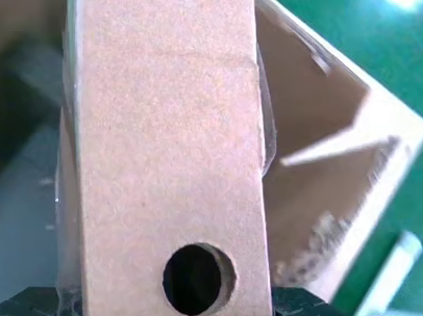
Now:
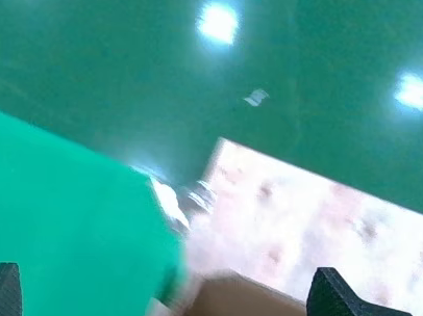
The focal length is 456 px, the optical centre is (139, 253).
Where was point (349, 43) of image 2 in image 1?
out of view
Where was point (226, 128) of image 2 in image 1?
out of view
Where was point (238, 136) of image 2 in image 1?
out of view
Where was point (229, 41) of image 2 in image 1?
out of view
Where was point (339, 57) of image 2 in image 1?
out of view
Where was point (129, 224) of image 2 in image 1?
out of view
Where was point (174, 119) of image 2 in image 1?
out of view
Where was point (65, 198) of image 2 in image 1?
out of view
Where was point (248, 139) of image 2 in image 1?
out of view
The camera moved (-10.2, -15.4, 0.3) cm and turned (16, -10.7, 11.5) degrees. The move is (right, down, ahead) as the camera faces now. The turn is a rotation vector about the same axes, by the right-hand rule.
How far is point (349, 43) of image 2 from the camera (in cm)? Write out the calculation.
In image 1: out of view, so can't triangulate
Depth ≈ 62.0 cm
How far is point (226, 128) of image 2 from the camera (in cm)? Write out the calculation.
In image 1: out of view, so can't triangulate
Depth ≈ 60.0 cm
